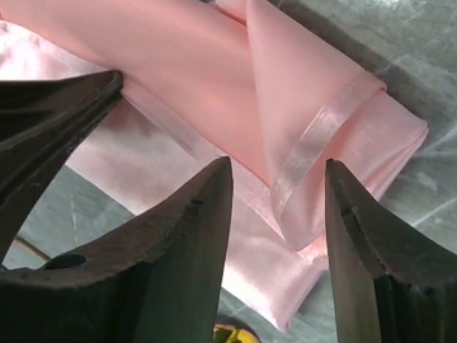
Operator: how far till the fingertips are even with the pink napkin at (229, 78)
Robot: About 5.9 centimeters
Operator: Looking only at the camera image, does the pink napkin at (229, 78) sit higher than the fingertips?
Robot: Yes
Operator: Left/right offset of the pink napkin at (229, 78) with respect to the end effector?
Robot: Left by 2.2 centimeters
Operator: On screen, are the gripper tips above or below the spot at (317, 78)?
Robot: Below
